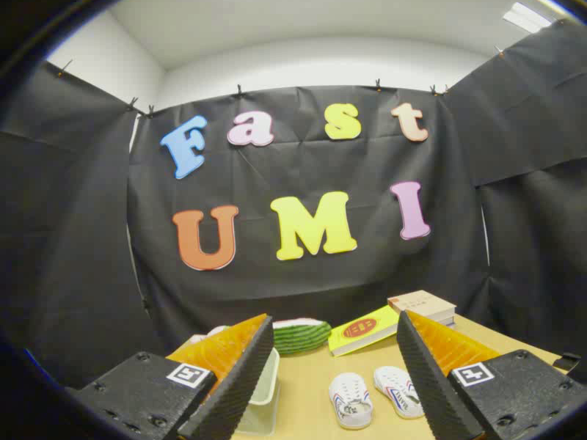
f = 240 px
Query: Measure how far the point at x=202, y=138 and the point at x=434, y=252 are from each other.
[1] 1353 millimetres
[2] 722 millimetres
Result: [1]
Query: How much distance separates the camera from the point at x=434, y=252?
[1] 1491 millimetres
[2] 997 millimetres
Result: [2]
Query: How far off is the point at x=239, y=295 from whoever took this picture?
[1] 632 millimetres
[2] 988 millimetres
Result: [2]
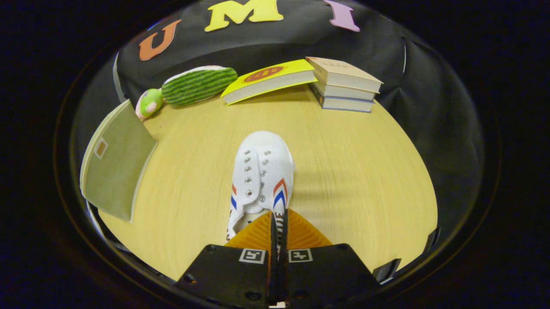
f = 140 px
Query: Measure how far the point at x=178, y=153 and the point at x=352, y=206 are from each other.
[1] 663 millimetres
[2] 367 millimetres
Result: [2]
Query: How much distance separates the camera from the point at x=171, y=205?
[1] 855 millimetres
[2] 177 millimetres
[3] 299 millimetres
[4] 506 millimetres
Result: [2]
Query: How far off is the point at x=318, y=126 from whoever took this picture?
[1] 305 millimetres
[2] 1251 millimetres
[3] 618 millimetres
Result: [1]
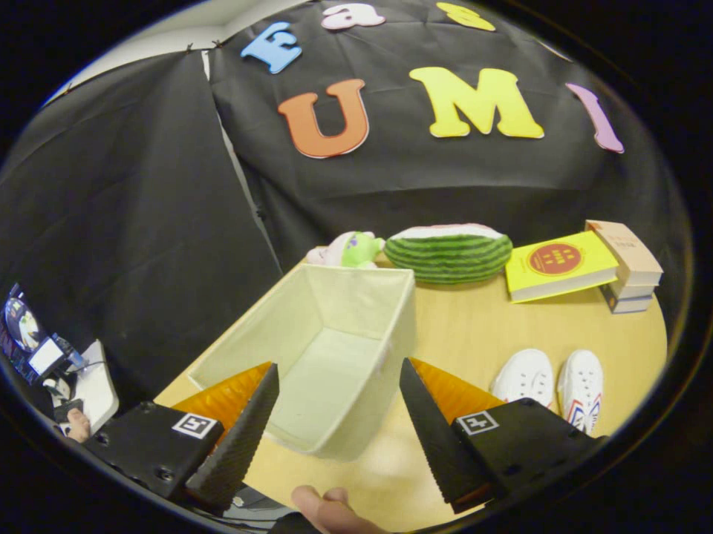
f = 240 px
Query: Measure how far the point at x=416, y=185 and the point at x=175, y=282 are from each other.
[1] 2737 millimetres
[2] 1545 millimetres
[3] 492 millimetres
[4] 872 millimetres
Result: [4]
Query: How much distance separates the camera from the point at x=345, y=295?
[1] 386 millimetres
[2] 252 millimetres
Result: [1]
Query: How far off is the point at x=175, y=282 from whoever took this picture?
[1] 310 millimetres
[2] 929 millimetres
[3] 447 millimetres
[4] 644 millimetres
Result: [4]
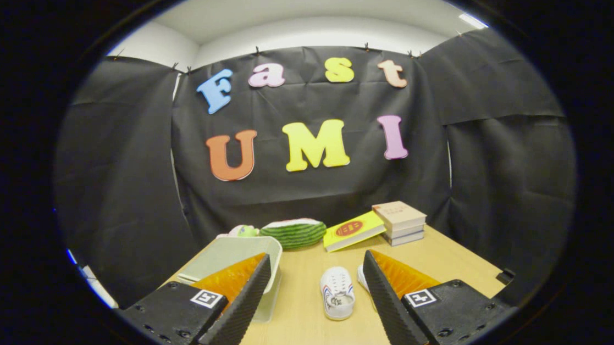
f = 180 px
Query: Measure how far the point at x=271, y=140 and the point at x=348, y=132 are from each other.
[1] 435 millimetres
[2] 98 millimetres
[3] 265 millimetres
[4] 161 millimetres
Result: [1]
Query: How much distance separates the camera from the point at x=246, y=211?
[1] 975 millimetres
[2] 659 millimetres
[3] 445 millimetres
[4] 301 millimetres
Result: [1]
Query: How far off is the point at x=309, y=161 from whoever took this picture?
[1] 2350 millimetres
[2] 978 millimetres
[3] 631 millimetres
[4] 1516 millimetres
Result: [2]
